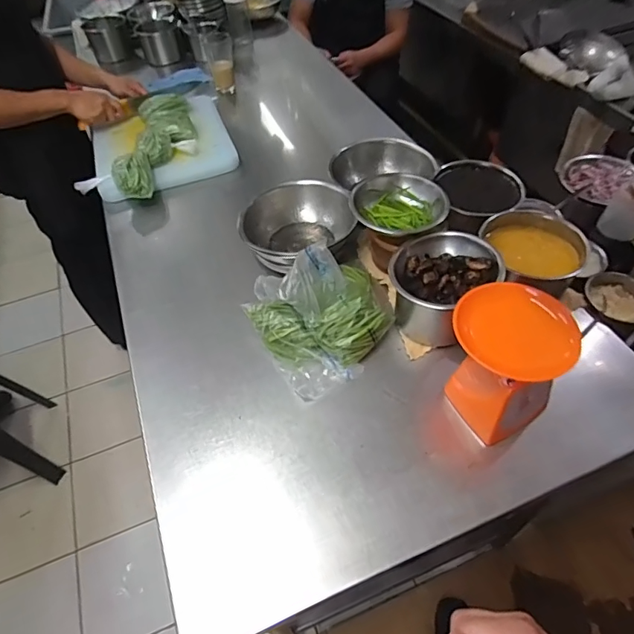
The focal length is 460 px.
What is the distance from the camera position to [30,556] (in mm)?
1386

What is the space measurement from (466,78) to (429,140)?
47.7cm

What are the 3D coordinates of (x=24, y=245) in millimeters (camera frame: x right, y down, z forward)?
(-1414, -347, 2226)

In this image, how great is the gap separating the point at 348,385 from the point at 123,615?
1071 mm

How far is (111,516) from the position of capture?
145.9 cm

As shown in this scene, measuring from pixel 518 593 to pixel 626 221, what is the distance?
102.9 centimetres

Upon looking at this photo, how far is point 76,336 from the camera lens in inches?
74.36

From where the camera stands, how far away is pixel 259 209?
2.936 feet

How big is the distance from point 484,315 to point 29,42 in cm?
130.6

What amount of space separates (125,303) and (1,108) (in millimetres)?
619

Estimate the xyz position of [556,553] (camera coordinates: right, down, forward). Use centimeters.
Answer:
(67.7, 66.6, 130.0)

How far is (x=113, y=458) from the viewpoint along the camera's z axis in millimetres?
1550

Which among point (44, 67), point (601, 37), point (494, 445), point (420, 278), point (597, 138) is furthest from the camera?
point (601, 37)

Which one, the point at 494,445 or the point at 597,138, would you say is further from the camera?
the point at 597,138

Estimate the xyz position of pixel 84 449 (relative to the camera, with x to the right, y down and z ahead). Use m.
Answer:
(-0.796, 0.455, 1.579)

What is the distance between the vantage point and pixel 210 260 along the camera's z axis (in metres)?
0.927

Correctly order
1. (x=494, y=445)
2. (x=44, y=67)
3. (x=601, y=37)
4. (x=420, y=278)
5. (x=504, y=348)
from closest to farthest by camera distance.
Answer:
(x=504, y=348), (x=494, y=445), (x=420, y=278), (x=44, y=67), (x=601, y=37)

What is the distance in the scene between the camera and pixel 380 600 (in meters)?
1.276

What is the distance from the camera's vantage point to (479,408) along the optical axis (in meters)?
0.673

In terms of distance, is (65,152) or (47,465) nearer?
(65,152)

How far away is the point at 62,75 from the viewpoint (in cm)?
128.5

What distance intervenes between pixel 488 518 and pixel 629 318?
1.534 ft

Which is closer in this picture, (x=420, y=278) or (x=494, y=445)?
(x=494, y=445)
